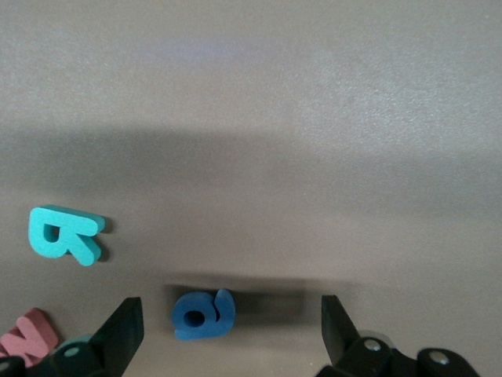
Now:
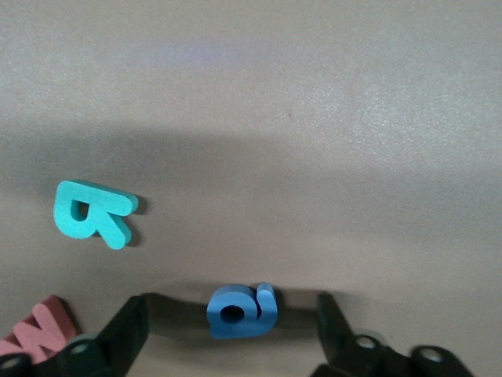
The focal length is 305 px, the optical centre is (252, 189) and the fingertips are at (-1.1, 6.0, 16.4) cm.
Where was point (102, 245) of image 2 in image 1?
[74, 262]
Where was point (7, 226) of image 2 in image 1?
out of view
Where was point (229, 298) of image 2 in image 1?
[190, 304]
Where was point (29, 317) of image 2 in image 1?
[14, 329]
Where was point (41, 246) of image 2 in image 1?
[21, 265]
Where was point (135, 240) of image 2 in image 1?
[105, 256]
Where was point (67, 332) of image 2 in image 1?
[49, 340]
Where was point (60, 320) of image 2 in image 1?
[42, 329]
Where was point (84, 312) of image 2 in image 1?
[64, 321]
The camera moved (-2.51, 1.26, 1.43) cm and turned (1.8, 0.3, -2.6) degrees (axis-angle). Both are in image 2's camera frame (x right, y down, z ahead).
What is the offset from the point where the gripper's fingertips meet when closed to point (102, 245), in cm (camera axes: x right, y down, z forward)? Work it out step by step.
Same point in image 1: (74, 262)
Lens distortion: small
With the camera's turn undone = (74, 262) rotated by (-1.8, -0.3, 2.6) degrees = (67, 264)
Parallax in x = 67 − 102 = -35 px
Pixels from centre = 67 − 252 = -185 px
Depth = (focal length × move right − pixels from centre × move ahead) ÷ parallax = (305 × (-2.51) − (-185) × 1.43) ÷ (-35) = (-765.55 − (-264.55)) ÷ (-35) = -501 ÷ (-35) = 14.3 cm
Right of the camera = (x − centre x) × depth ÷ focal length = (102 − 252) × 14.3 ÷ 305 = -7.0 cm
Down from the camera = (y − centre y) × depth ÷ focal length = (245 − 189) × 14.3 ÷ 305 = 2.6 cm
Offset = (right, down, depth) − fingertips = (-7.0, 2.6, 14.3) − (-1.1, 6.0, 16.4) = (-5.9, -3.4, -2.1) cm
If I closed now, would that point be between the fingertips? no
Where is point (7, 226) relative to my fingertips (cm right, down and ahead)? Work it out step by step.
Same point in image 1: out of view, so can't triangulate
Estimated depth ≈ 14.4 cm
Right of the camera ≈ -11.8 cm
Down from the camera ≈ 1.8 cm
Offset = (right, down, depth) − fingertips = (-11.8, 1.8, 14.4) − (-1.1, 6.0, 16.4) = (-10.7, -4.2, -2.0) cm
If I closed now, would that point be between the fingertips? no
